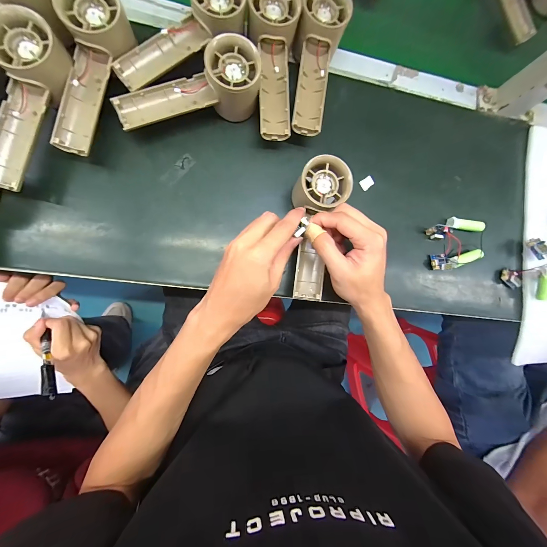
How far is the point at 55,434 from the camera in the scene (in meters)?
0.561

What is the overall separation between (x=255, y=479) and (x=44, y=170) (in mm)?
403

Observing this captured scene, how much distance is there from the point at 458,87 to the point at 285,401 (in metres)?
0.522

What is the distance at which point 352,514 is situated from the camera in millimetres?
210

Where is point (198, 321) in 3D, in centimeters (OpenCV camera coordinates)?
(-7.5, 4.8, 23.7)

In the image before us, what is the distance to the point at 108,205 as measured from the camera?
0.893ft

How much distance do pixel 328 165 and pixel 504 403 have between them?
0.580 m

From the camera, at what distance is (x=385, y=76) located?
1.087ft

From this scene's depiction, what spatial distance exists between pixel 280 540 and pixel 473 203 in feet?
1.500

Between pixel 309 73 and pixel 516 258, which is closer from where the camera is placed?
pixel 309 73

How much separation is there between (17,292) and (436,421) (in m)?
0.612

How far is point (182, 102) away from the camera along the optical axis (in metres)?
0.268

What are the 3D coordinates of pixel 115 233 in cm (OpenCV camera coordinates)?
(-18.3, -4.6, 27.3)

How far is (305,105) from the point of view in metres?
0.282

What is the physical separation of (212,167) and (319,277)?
0.187 m

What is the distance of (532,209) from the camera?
14.07 inches

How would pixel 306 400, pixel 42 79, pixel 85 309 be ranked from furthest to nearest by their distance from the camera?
pixel 85 309 > pixel 306 400 > pixel 42 79

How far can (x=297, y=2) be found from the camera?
254 mm

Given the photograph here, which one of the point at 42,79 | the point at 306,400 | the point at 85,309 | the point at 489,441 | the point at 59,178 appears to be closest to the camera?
the point at 42,79

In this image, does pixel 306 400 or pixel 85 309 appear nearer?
pixel 306 400

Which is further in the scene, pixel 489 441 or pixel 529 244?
pixel 489 441

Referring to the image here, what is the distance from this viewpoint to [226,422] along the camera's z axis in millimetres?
296

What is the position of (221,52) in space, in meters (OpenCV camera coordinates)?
(-0.054, -0.230, 0.246)
